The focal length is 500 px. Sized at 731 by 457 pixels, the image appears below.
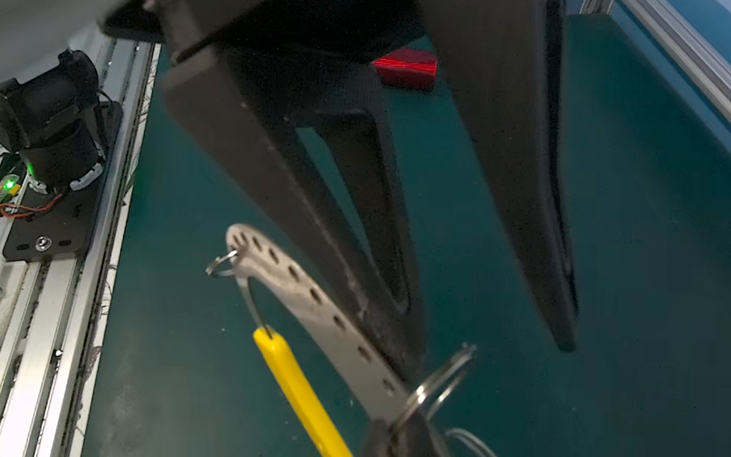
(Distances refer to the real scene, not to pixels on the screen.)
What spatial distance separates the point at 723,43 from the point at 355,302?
0.723m

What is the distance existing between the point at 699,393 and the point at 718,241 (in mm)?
181

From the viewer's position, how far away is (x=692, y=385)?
450 millimetres

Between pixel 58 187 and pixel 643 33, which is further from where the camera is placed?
pixel 643 33

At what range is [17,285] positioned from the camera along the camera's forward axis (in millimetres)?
469

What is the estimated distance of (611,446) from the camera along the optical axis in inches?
16.49

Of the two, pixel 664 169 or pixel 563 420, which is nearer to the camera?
pixel 563 420

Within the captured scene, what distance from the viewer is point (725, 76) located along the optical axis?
22.19 inches

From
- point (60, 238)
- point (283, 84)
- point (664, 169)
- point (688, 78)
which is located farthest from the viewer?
point (688, 78)

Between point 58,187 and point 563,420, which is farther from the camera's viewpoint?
point 58,187

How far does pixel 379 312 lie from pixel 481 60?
0.192ft

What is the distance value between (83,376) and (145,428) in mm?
75

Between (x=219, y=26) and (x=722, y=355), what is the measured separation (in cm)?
53.5

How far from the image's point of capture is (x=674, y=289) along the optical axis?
1.652ft

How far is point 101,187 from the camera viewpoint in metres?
0.531

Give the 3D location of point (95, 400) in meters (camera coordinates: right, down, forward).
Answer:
(-0.210, 0.122, 0.423)

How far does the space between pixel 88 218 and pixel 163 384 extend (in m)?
0.181

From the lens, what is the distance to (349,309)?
0.385ft

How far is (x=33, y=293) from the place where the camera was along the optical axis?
469 millimetres

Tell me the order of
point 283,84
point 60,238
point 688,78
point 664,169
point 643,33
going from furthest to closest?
point 643,33 → point 688,78 → point 664,169 → point 60,238 → point 283,84

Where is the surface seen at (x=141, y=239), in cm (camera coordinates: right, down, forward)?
(-21.8, 0.6, 50.7)

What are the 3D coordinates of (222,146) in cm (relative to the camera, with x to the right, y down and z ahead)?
(-3.0, -1.7, 10.6)

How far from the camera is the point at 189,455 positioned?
1.326 feet
